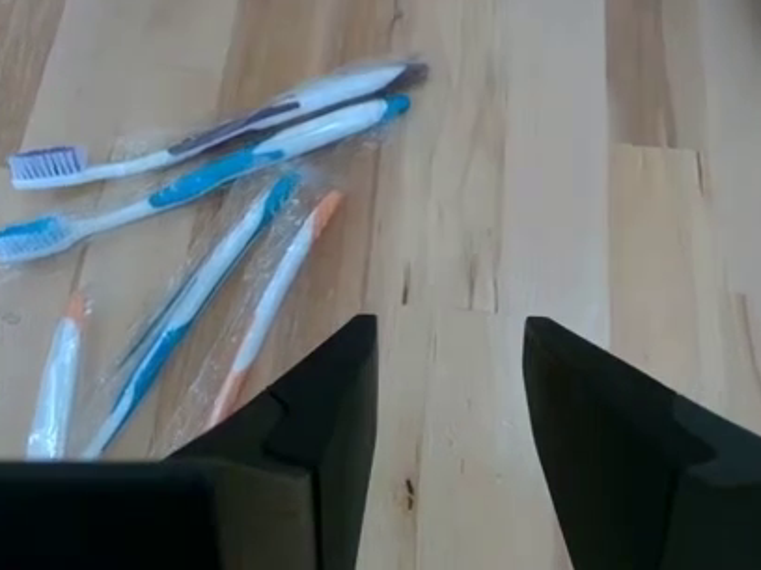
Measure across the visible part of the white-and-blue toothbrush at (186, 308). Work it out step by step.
Actual span ≈ 12.6 cm
Edge pixels: (96, 432), (284, 175)
Span in the image = √((284 - 96)² + (432 - 175)²) = 318 px
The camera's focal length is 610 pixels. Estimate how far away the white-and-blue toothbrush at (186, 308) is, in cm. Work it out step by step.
Distance = focal length · actual span / span in the image = 610 · 12.6 / 318 = 24.2 cm
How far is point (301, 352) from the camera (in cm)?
24.1
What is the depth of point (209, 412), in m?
0.235
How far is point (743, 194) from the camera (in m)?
0.254
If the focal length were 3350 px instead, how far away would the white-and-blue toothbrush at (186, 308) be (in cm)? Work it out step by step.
Distance = focal length · actual span / span in the image = 3350 · 12.6 / 318 = 132.7 cm
